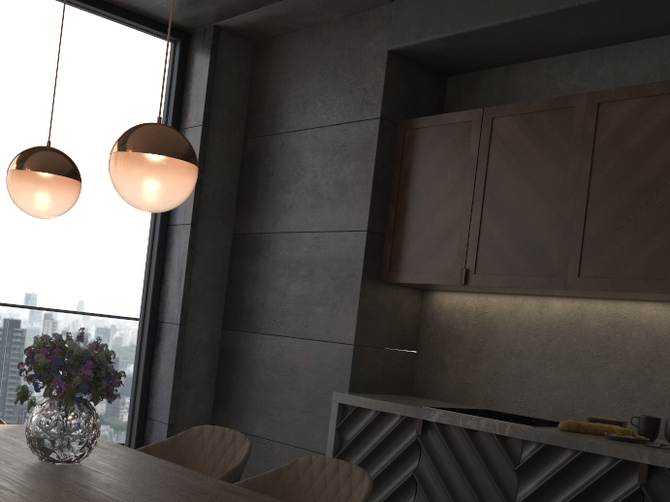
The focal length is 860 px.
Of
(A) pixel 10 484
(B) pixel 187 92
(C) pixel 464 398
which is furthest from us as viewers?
(B) pixel 187 92

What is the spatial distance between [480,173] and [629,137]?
76 cm

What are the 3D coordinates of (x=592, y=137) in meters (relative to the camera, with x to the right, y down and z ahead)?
(1.11, -0.49, 3.77)

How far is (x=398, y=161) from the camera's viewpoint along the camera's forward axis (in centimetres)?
462

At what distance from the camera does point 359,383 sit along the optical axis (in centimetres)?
448

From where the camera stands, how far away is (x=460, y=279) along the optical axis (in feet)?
13.6

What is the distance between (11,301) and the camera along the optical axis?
4703mm

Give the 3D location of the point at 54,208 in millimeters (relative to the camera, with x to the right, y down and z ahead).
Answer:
(-912, -136, 2803)

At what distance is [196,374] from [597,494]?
107 inches

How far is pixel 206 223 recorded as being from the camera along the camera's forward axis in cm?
525

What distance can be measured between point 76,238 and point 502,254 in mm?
2469

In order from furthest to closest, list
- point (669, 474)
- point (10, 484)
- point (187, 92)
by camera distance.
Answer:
point (187, 92) > point (669, 474) > point (10, 484)

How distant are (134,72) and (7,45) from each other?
30.2 inches

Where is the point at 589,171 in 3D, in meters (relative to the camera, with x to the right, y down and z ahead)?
(1.09, -0.34, 3.76)

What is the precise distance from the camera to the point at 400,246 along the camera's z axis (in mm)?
4510

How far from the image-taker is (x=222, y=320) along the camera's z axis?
5.33 m

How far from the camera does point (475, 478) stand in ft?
12.0

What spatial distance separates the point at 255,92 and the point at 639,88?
2.52m

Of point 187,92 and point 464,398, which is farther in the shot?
point 187,92

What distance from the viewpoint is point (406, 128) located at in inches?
181

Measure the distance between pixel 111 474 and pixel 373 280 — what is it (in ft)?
7.74

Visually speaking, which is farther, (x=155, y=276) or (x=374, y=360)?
(x=155, y=276)

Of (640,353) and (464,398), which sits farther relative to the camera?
(464,398)
